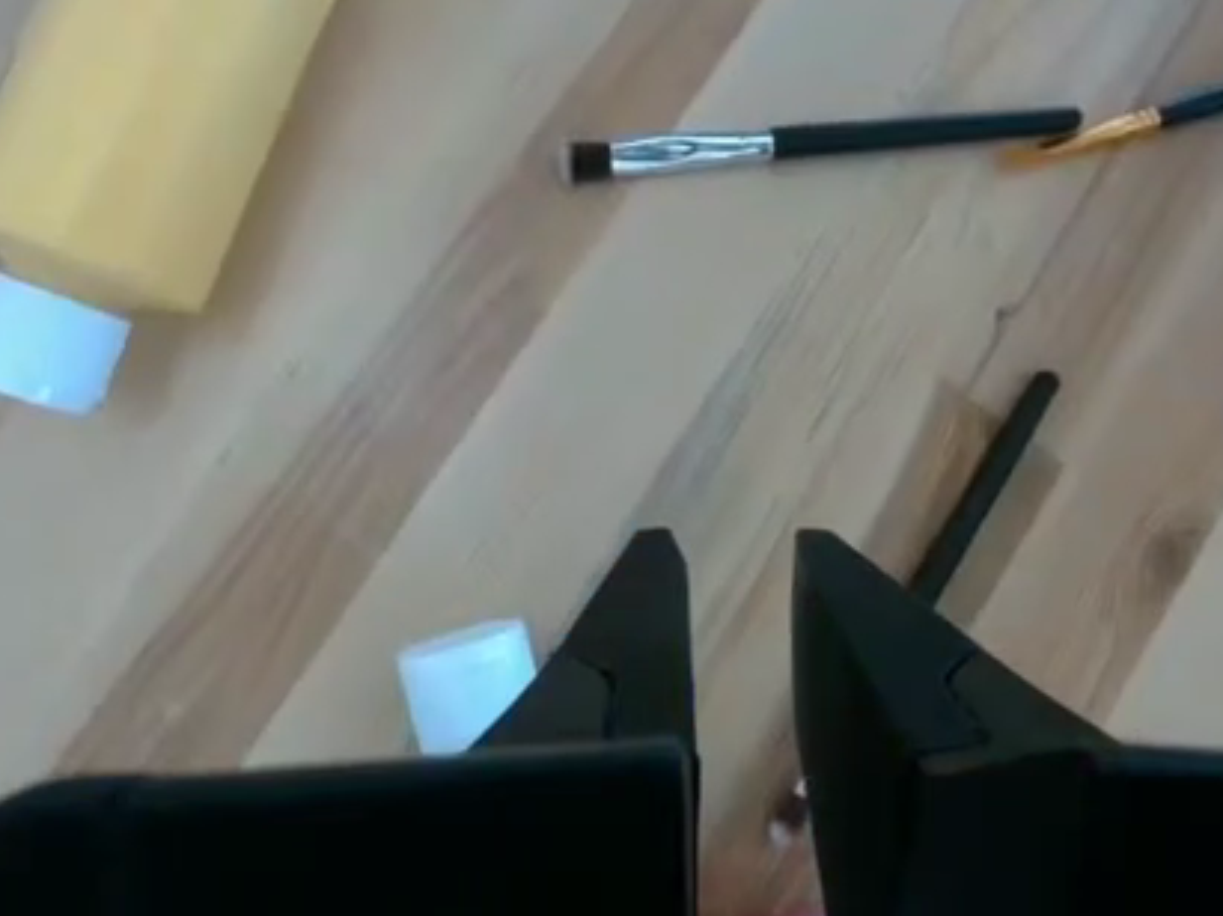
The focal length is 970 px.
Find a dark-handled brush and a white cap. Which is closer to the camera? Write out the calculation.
Dark-handled brush: at (671, 153), depth ≈ 23.7 cm
White cap: at (43, 346), depth ≈ 18.5 cm
Compare the depths: 18.5 < 23.7
Closer: white cap
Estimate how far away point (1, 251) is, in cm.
18.1
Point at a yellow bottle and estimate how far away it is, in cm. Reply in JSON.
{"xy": [117, 156], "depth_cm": 18.2}
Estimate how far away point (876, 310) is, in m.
0.244
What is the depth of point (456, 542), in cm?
22.8
